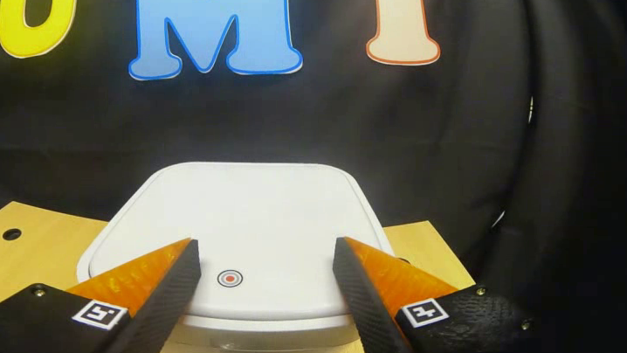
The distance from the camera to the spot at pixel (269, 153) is 54.7 centimeters.
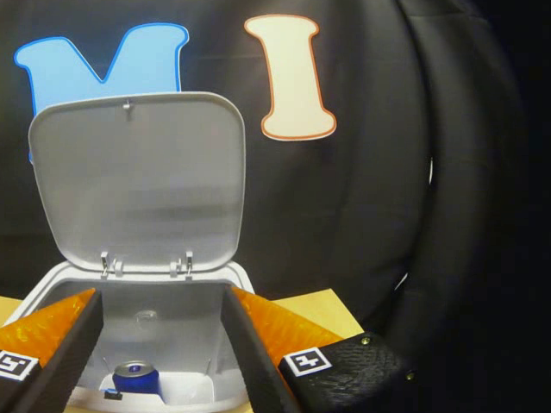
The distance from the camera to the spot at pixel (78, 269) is 24.9 centimeters.
